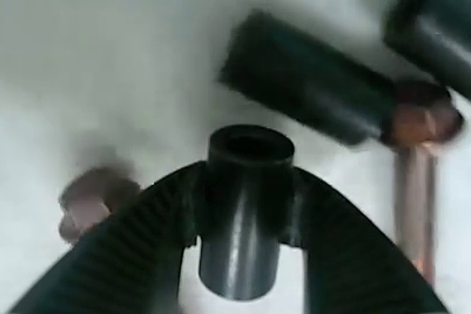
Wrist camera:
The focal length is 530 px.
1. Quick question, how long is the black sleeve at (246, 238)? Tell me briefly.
Best guess, 40 mm.
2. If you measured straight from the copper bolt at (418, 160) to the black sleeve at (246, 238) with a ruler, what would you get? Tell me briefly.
roughly 55 mm
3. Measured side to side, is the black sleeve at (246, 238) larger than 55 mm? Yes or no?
No.
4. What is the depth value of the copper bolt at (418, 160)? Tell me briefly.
144 mm.
